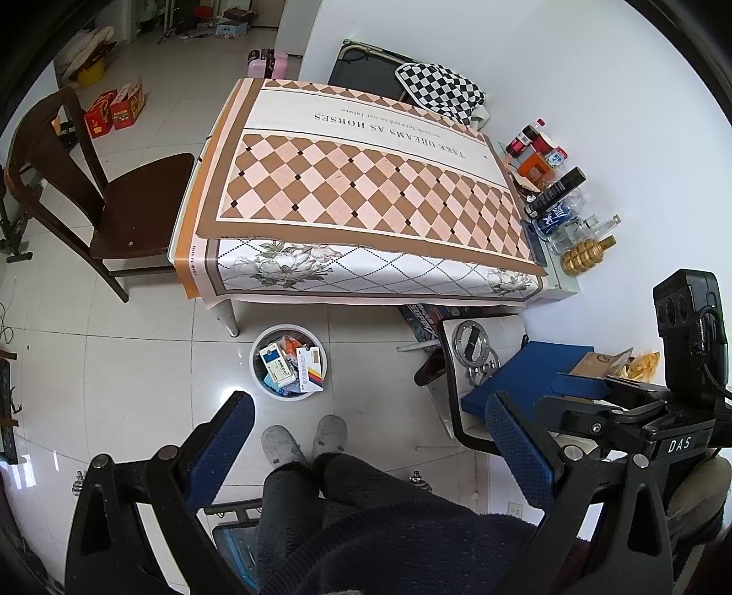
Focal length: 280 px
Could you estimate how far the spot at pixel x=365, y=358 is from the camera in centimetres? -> Roughly 125.7 centimetres.
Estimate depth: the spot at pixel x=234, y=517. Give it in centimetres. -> Roughly 81.5 centimetres.
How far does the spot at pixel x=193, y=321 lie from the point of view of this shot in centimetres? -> Roughly 103.5 centimetres.
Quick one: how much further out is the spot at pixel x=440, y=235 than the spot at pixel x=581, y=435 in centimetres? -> Roughly 50.9 centimetres.
